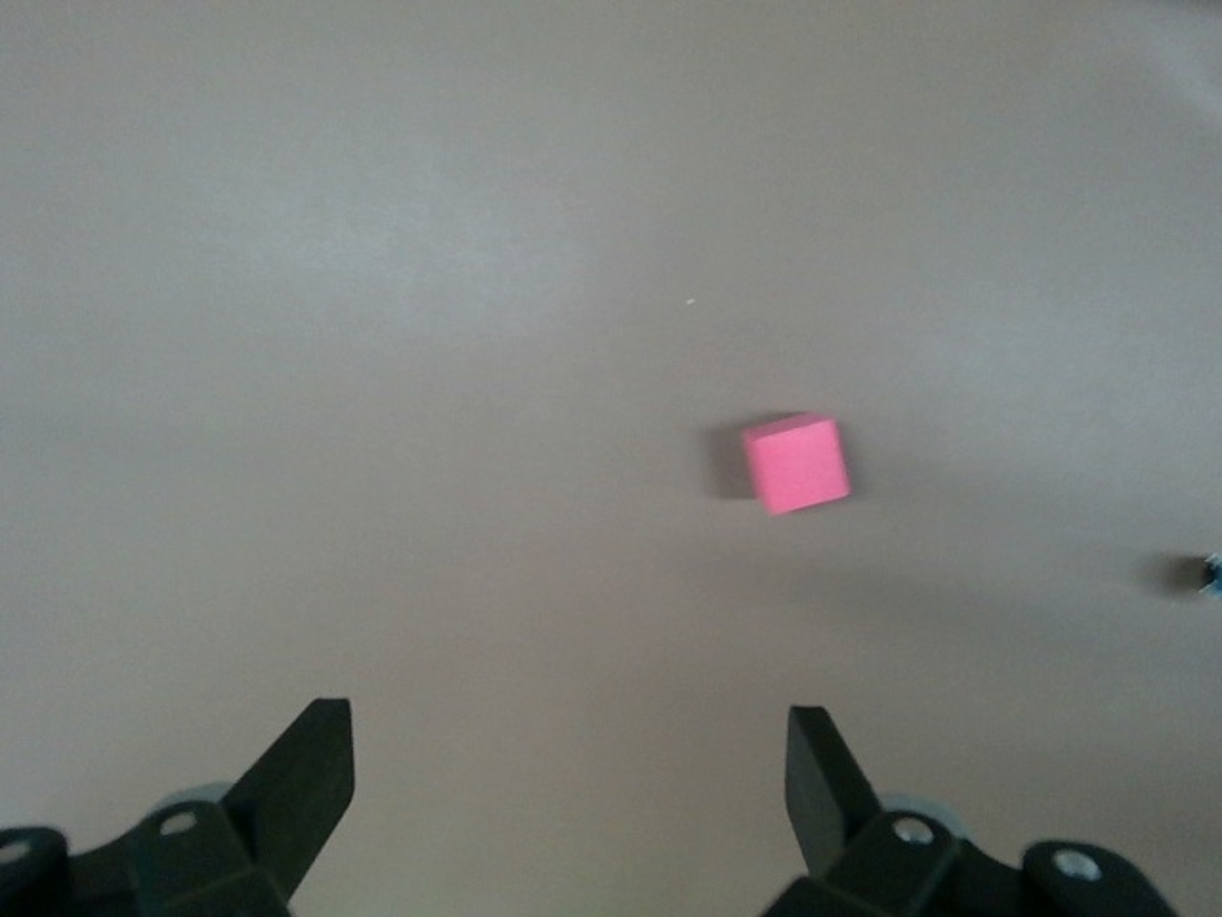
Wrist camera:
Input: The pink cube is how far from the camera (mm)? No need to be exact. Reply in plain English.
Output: It's roughly 549mm from the lens.
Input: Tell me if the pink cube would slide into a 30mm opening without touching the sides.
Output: no
